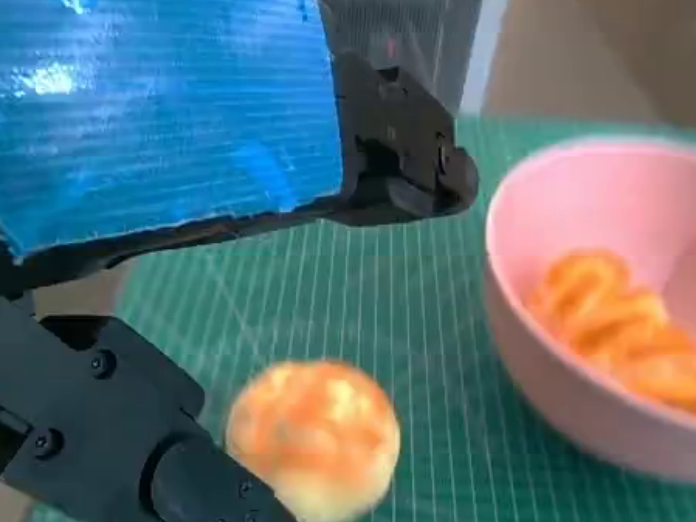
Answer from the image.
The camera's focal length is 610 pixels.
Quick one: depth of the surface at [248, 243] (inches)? about 15.8 inches
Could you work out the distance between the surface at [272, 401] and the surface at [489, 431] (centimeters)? about 11.8 centimeters
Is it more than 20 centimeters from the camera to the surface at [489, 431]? yes
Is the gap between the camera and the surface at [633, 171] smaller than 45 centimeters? yes
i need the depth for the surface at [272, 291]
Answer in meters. about 0.371 meters
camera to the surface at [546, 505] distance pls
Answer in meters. about 0.282 meters
